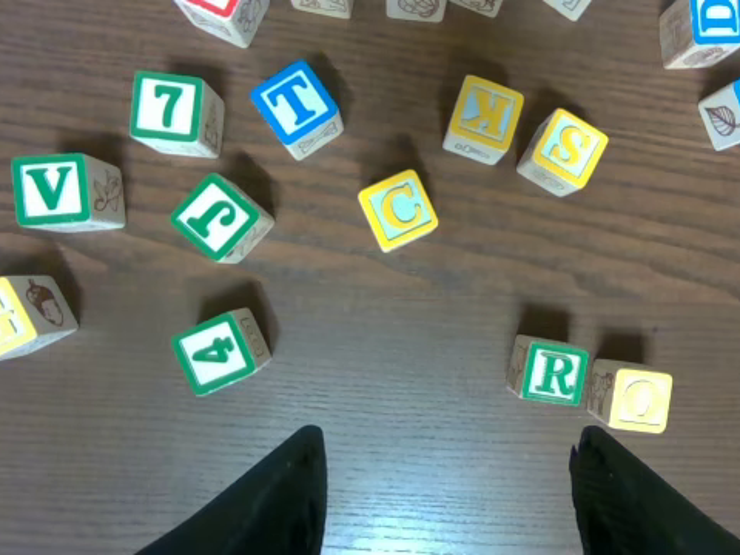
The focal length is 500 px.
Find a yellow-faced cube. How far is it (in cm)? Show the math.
Pixel: (400, 213)
Edge pixels: (385, 181), (412, 241)
Size in pixels = sqrt((412 - 385)**2 + (241 - 181)**2) = 66 px
True size ~ 3.1 cm
Depth = focal length * true size / size in pixels = 500 * 3.1 / 66 = 23.5 cm
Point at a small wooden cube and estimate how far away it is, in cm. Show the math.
Pixel: (67, 184)
Edge pixels: (69, 154), (69, 232)
Size in pixels = 232 - 154 = 78 px
True size ~ 3.4 cm
Depth = focal length * true size / size in pixels = 500 * 3.4 / 78 = 21.8 cm
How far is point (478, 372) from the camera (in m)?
0.268
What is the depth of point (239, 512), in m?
0.062
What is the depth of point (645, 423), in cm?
24.6
